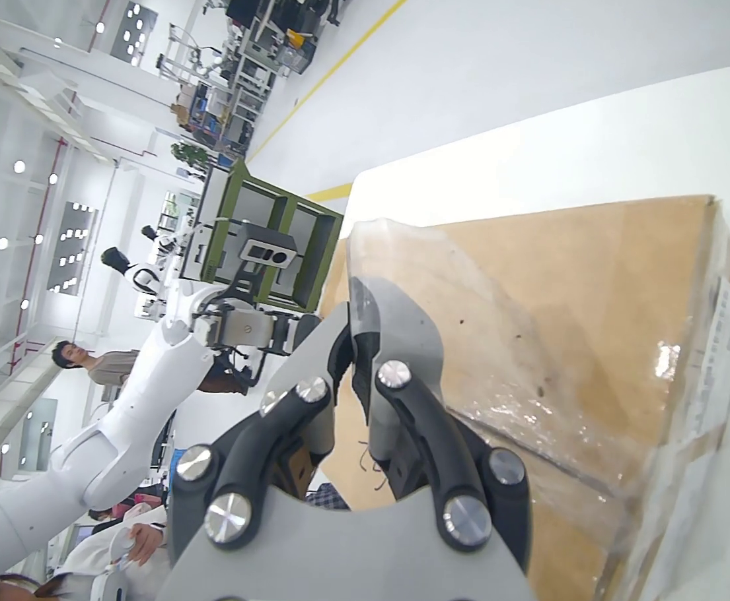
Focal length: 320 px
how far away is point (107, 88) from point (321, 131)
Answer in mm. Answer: 4045 millimetres
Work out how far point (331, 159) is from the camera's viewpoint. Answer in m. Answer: Maybe 2.610 metres.
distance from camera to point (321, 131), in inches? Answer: About 117.7 inches from the camera.
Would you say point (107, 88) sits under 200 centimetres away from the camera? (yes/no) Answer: No
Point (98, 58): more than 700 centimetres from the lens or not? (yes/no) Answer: No
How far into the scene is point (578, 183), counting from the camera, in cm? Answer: About 31.3 centimetres.
